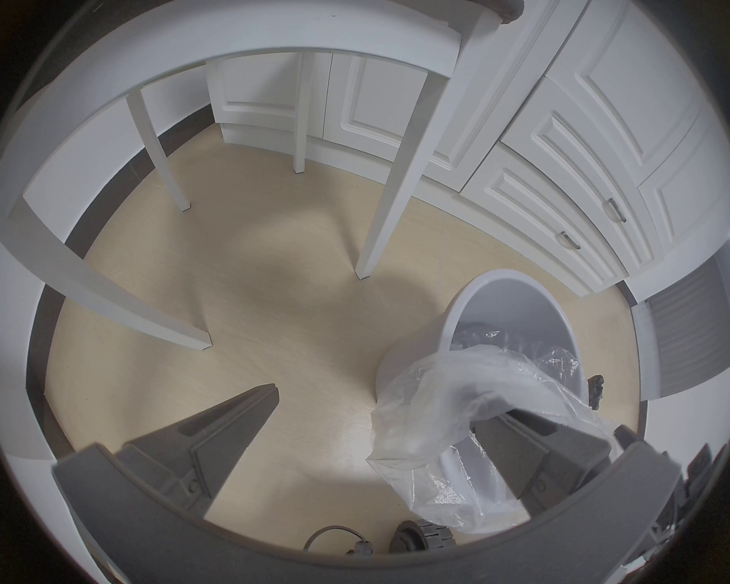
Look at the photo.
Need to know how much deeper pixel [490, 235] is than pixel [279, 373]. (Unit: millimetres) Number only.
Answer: 264
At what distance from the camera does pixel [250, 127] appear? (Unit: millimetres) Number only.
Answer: 435
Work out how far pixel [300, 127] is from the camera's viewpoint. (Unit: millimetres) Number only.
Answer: 368
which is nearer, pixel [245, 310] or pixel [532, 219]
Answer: pixel [245, 310]
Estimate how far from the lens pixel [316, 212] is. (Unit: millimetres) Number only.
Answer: 447
